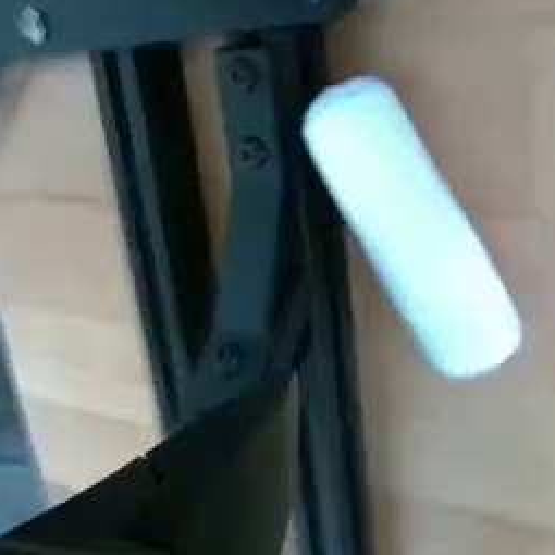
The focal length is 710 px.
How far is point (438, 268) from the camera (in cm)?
17.8
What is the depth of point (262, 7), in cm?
17.1
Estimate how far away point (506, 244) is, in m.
0.185
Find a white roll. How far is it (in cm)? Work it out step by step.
Location: (408, 257)
Edge pixels: (329, 88), (493, 368)
Size in the image = √((493 - 329)² + (368 - 88)²) = 324 px
Real size ≈ 8.2 cm
Distance from the camera = focal length × real size / size in the image = 710 × 8.2 / 324 = 18.0 cm
